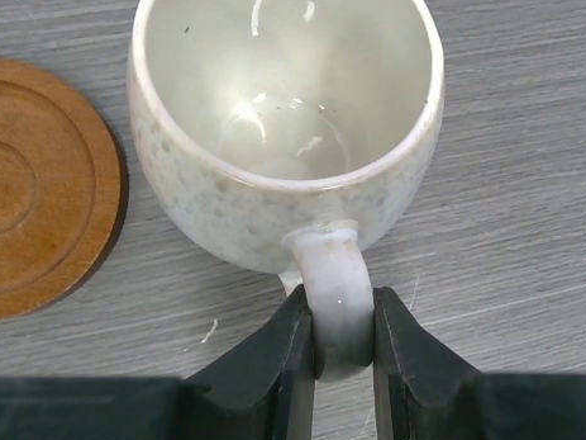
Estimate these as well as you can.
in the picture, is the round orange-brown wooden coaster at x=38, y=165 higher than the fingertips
Yes.
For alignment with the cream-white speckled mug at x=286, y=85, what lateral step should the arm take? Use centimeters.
2.1 centimeters to the left.
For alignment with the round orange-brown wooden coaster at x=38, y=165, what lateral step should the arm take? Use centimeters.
12.9 centimeters to the left.
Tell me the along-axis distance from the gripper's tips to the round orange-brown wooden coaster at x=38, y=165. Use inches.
2.9 inches.
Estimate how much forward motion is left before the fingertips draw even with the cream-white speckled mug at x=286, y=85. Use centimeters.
7.5 centimeters.
